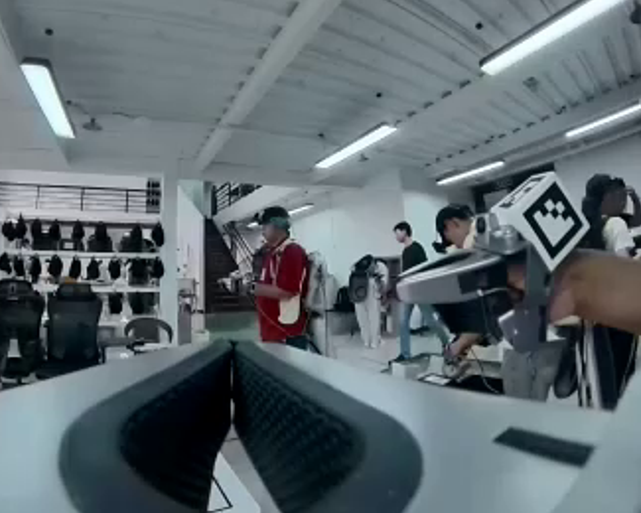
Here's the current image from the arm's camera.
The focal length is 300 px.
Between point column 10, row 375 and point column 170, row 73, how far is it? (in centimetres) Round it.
~293 cm

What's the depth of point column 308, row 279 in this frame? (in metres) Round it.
~2.04 m

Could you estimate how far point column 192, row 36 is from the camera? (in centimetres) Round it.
~161 cm

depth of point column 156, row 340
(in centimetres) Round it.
~325 cm

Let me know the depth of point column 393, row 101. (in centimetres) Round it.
~308 cm

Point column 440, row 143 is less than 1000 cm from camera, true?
yes

